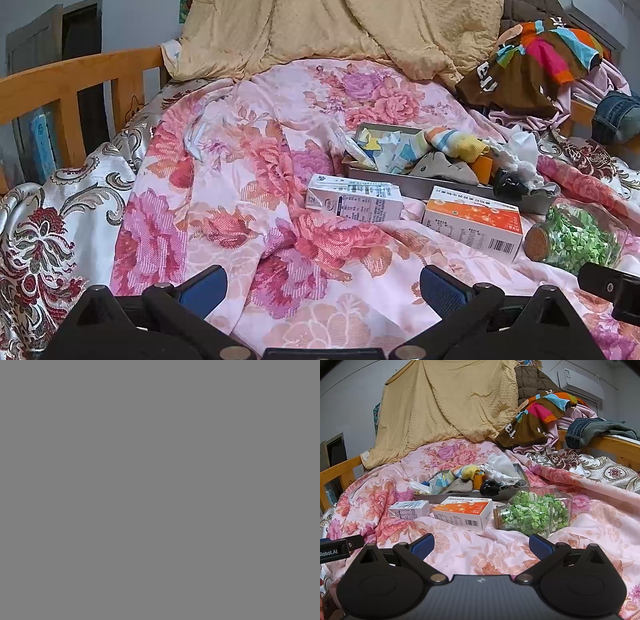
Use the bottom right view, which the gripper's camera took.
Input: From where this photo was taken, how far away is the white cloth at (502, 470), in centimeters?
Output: 40.1 centimeters
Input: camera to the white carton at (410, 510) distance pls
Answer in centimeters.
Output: 35.2 centimeters
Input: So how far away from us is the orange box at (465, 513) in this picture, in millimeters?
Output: 315 millimeters
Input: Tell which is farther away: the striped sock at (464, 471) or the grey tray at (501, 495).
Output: The striped sock
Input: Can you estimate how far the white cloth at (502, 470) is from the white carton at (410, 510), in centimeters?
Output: 26.9 centimeters
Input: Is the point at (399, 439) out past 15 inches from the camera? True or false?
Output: True
